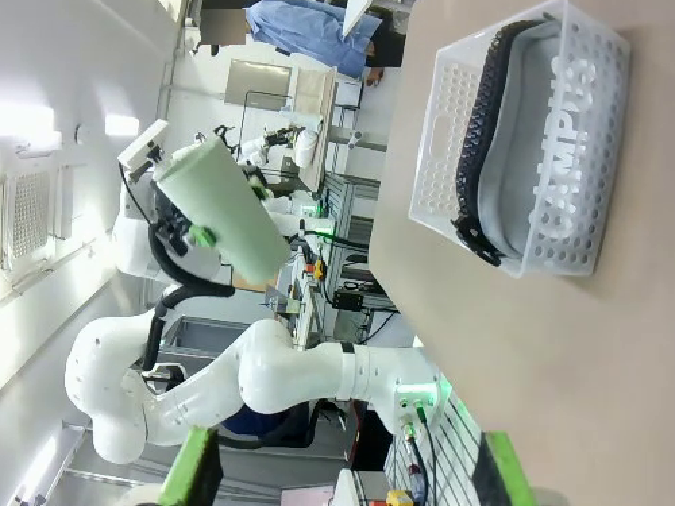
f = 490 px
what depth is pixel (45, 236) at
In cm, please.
around 275.7 centimetres
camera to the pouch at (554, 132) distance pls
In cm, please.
around 31.6 centimetres
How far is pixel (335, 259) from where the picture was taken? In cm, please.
around 219.4 centimetres
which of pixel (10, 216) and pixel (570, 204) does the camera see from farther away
pixel (10, 216)
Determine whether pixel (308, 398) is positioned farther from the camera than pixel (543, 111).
yes
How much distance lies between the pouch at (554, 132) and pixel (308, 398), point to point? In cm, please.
around 70.5 centimetres
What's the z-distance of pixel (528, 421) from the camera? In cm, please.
around 40.3 centimetres
